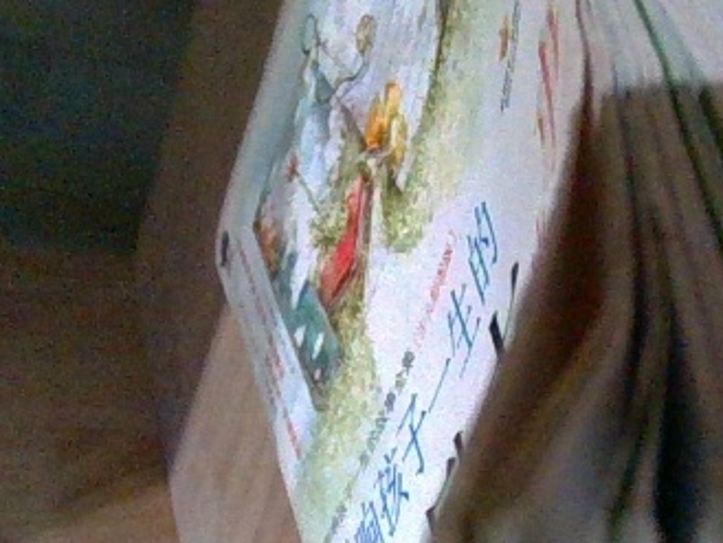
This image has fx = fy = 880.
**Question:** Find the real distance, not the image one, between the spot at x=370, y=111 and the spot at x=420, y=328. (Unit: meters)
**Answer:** 0.048 m

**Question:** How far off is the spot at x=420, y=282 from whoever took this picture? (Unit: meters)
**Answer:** 0.148 m

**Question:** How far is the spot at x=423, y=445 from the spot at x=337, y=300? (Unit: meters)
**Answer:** 0.043 m

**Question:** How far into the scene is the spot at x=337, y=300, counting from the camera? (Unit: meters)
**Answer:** 0.179 m

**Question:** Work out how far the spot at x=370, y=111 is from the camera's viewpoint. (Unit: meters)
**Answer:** 0.173 m

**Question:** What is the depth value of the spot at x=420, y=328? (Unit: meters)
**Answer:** 0.147 m

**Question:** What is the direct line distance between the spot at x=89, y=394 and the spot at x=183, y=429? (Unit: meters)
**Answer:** 0.055 m

